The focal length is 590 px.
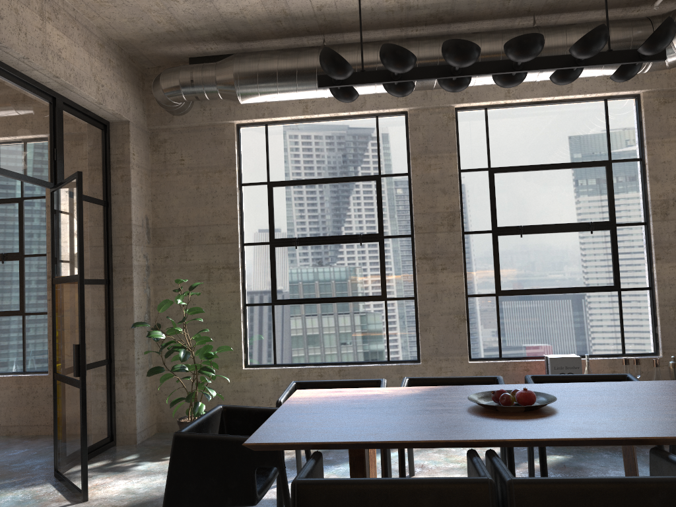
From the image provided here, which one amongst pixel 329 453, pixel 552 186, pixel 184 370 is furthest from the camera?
pixel 552 186

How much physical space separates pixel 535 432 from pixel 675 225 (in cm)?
401

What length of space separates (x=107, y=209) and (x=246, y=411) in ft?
10.1

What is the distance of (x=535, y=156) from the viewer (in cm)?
579

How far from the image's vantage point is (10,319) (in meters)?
6.30

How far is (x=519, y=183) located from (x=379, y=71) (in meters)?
3.07

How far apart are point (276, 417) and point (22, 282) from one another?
456 centimetres

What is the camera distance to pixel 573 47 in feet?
9.37

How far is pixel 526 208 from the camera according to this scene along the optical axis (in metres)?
5.77

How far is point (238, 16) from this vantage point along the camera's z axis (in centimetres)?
510

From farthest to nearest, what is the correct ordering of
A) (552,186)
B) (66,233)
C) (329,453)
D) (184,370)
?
(552,186), (184,370), (329,453), (66,233)

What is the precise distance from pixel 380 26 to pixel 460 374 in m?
3.38

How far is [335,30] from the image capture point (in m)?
5.45

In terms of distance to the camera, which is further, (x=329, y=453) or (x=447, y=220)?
(x=447, y=220)

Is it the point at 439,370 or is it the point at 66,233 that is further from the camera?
the point at 439,370

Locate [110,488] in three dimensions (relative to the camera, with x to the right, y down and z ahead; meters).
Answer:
(-1.67, 1.73, 4.30)

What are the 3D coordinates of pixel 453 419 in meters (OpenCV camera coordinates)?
(0.55, 0.78, 2.76)

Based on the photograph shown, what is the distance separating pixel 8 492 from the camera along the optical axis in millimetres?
4306

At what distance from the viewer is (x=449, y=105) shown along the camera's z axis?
579 cm

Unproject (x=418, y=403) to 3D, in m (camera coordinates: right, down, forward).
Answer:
(0.44, 0.81, 3.18)

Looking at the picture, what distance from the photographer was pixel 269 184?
606cm

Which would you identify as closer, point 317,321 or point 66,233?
point 66,233

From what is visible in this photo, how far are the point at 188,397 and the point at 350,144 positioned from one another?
2924 mm
